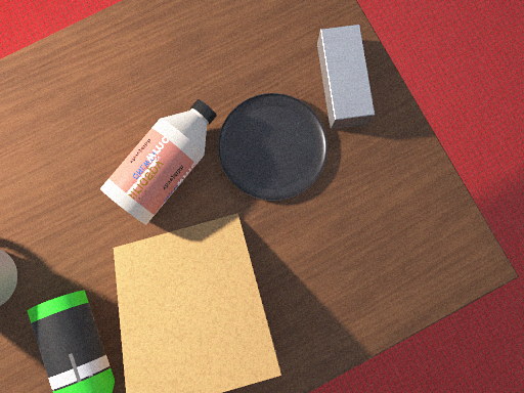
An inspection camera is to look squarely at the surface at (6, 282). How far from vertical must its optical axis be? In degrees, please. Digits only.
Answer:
84
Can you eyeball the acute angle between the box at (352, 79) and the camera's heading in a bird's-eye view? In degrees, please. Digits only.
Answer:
8
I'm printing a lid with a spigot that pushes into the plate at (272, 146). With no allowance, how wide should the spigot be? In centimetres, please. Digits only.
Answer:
13.2
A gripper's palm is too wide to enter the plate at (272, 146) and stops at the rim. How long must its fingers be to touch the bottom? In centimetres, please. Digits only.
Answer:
0.8
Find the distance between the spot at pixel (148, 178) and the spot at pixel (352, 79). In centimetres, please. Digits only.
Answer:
26.3
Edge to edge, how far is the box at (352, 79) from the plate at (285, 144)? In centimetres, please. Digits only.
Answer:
0.8
